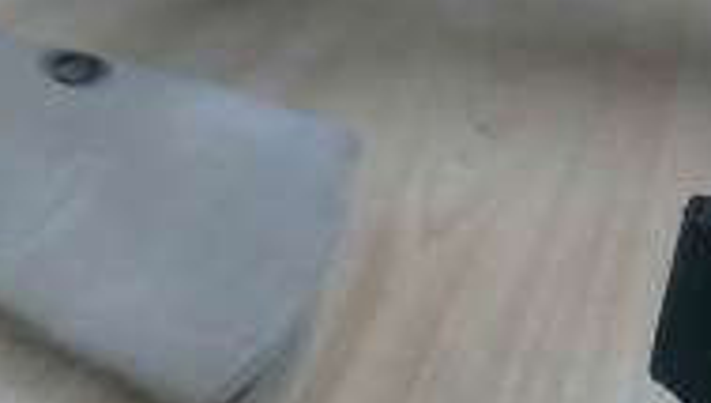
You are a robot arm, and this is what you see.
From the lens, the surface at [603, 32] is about 29 cm away.
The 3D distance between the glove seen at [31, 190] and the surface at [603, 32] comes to 20 cm.
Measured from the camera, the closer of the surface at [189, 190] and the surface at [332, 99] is the surface at [189, 190].
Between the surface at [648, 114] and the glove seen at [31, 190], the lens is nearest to the glove seen at [31, 190].
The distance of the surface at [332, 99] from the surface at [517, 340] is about 9 cm.
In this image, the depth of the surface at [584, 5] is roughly 30 cm.
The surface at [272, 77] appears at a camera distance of 25 cm.
